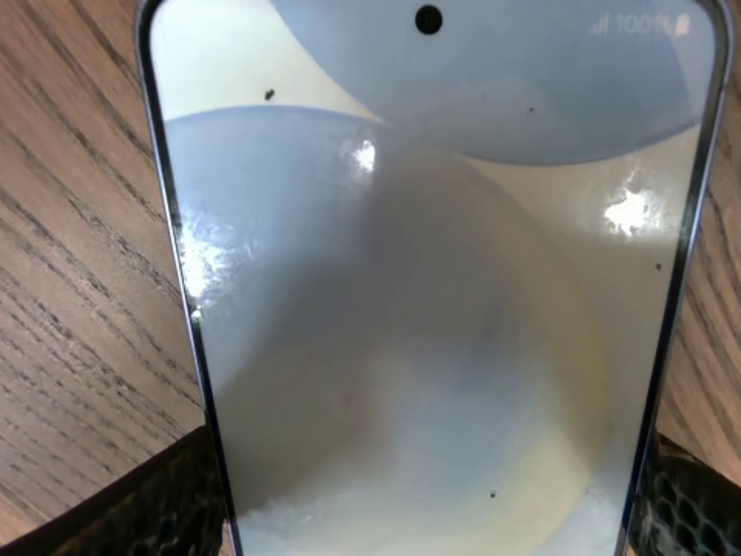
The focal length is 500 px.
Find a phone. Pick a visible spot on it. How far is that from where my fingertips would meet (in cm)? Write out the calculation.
Where the fingertips would meet: pixel (433, 456), depth ≈ 9.5 cm
Phone: pixel (434, 155), depth ≈ 6.4 cm
Forward = object depth − fingertip depth = 6.4 − 9.5 = -3.1 cm
Right of the fingertips ≈ 0.0 cm
Down from the fingertips ≈ -4.9 cm
Straight-line distance = √(forward² + right² + down²) = √((-3.1)² + 0.0² + (-4.9)²) = 5.8 cm
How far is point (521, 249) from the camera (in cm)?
6.8
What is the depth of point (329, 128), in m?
0.063
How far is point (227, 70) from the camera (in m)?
0.061
